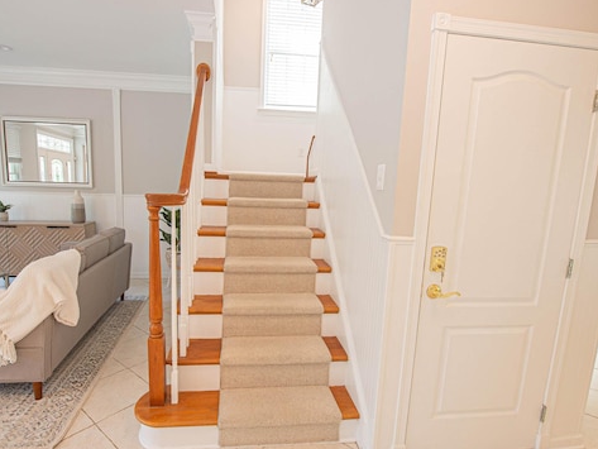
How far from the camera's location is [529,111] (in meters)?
1.61

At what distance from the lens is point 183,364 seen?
5.81ft

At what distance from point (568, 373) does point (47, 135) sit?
19.3 feet

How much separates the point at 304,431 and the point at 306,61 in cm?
409

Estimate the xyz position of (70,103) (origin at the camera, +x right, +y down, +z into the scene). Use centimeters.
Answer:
(-315, -165, 430)

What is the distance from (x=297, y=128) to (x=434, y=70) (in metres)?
2.97

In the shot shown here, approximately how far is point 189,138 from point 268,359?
1424 mm

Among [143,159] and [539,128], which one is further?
[143,159]

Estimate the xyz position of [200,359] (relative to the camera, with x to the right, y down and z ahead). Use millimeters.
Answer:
(-567, 771, 1799)

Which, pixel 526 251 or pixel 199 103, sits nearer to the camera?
pixel 526 251

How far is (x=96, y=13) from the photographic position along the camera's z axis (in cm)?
274

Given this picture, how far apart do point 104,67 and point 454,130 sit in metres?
4.41

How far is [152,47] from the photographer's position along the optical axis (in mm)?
3477

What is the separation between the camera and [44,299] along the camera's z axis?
1834mm

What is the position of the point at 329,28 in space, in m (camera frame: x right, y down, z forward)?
(0.23, -1.56, 2.69)

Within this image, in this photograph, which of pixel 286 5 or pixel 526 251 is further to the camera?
pixel 286 5

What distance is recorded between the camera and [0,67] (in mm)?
4059

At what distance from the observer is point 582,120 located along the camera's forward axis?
168 centimetres

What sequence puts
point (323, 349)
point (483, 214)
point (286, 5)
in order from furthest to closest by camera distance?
point (286, 5)
point (323, 349)
point (483, 214)

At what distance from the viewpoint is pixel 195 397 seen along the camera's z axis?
1.77 metres

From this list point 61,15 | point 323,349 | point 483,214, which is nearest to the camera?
point 483,214

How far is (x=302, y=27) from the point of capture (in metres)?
4.20

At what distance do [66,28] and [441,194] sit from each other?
3.67m
